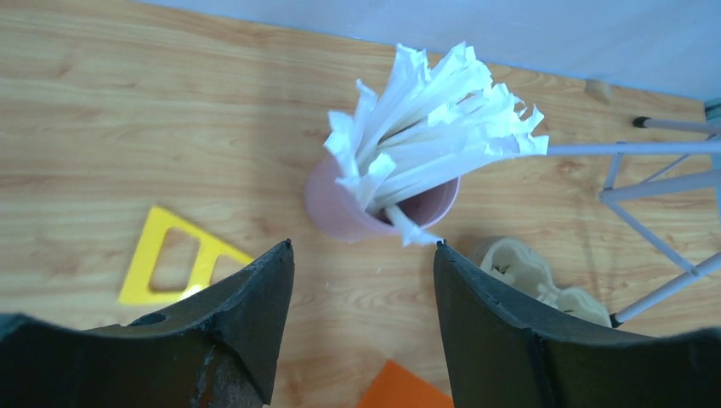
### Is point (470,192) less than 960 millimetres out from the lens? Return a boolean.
True

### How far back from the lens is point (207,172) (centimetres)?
39.3 centimetres

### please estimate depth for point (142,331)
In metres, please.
0.063 metres

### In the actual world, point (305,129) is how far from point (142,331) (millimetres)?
391 millimetres

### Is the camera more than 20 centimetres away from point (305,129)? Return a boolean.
True

